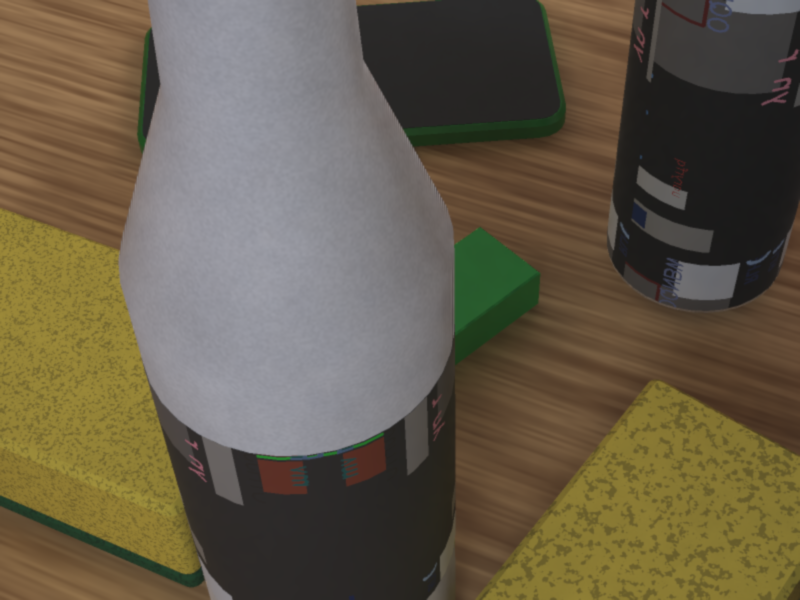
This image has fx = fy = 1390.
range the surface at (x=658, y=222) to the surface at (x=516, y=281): 4 cm
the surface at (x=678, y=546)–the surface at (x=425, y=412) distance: 10 cm
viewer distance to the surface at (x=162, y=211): 22 cm
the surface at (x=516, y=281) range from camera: 40 cm
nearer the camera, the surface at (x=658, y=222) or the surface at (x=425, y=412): the surface at (x=425, y=412)
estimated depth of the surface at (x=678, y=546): 32 cm
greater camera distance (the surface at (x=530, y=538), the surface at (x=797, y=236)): the surface at (x=797, y=236)
